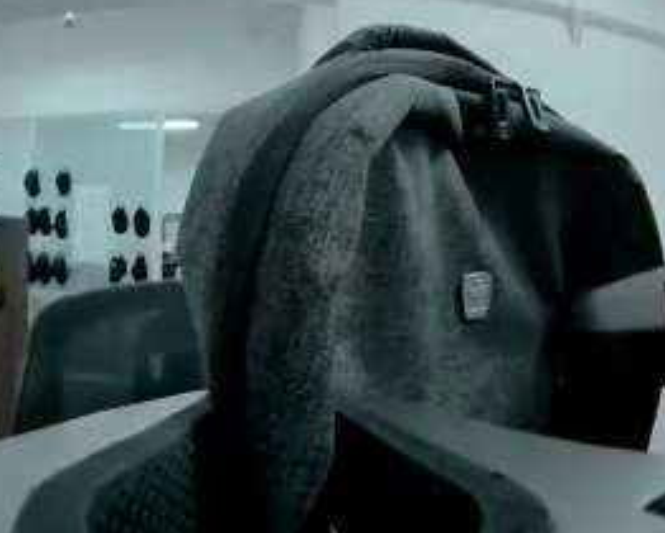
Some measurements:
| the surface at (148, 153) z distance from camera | 2.89 m. |
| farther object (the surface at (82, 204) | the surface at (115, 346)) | The surface at (82, 204). |
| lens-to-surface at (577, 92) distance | 1.37 m. |
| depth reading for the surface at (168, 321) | 0.32 m. |
